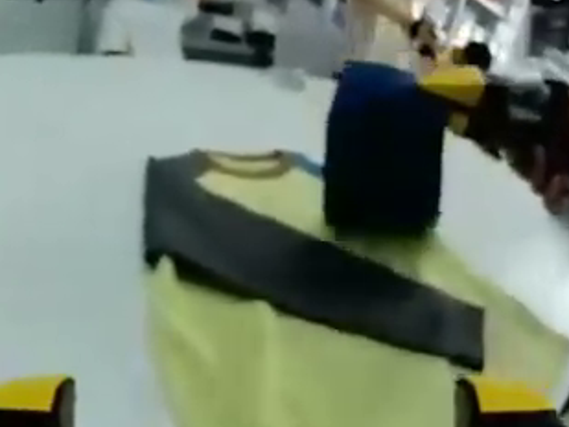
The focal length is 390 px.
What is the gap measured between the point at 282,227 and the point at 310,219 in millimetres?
44

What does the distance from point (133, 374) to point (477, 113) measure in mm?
283

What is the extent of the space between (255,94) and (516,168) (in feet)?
2.32

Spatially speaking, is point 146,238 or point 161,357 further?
point 146,238

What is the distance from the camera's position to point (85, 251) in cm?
27.6

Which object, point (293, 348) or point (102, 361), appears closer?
point (102, 361)

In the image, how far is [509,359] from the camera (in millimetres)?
286

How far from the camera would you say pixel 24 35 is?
79.03 inches

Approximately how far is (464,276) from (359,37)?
1375 mm

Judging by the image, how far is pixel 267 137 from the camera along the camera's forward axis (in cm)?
62.8

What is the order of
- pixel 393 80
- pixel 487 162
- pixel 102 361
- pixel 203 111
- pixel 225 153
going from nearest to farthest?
pixel 102 361 → pixel 393 80 → pixel 225 153 → pixel 203 111 → pixel 487 162

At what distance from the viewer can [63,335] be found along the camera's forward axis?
20.5 cm

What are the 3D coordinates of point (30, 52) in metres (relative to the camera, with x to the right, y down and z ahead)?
(-1.709, -1.104, 2.087)

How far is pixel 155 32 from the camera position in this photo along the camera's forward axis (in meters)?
1.58

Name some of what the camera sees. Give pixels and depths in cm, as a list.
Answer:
- blue sleeve (382, 148): 30.3 cm
- dark grey sleeve (302, 271): 32.4 cm
- person (146, 0): 150.7 cm
- yellow shirt (293, 405): 20.8 cm

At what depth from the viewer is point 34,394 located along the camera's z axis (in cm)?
7.9

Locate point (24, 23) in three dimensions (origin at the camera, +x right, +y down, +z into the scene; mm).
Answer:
(-1710, -1283, 1960)

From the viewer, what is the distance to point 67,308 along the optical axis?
0.22 metres
